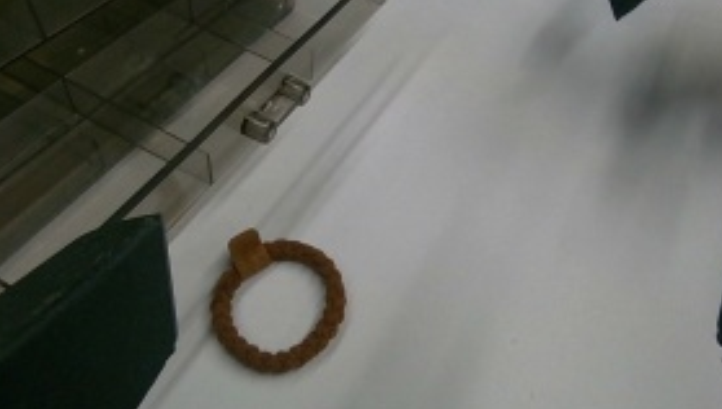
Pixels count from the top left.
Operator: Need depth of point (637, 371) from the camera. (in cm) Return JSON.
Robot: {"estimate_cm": 22.1}
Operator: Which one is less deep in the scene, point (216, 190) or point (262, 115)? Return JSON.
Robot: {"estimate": "point (262, 115)"}
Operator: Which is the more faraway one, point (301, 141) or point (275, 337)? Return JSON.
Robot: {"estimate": "point (301, 141)"}
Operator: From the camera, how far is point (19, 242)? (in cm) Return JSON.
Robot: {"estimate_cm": 23.1}
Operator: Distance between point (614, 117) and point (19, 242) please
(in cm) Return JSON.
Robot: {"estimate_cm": 29.7}
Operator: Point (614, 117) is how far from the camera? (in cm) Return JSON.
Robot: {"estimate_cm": 30.9}
